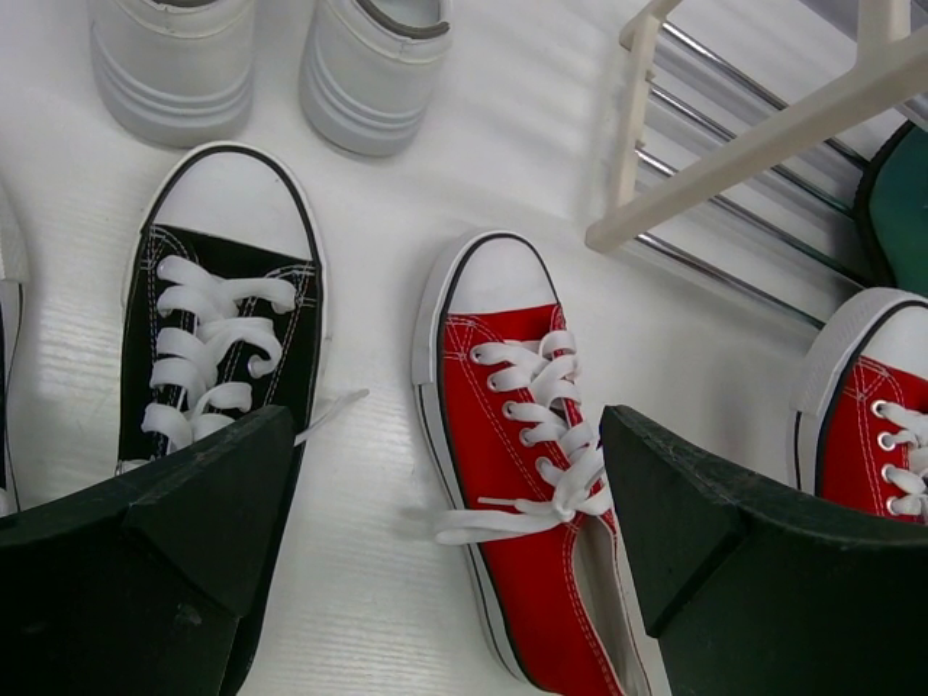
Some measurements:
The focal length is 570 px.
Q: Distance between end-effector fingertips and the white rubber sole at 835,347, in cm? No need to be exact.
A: 26 cm
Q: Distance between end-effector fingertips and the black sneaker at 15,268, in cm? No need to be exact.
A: 20 cm
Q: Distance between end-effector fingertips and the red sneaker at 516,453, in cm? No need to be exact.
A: 14 cm
